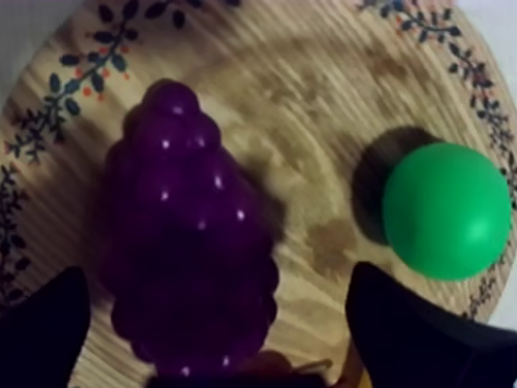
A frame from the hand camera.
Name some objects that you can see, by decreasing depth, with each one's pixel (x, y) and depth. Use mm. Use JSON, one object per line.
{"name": "green ball", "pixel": [447, 207], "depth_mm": 147}
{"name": "purple toy grapes", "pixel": [191, 272], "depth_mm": 139}

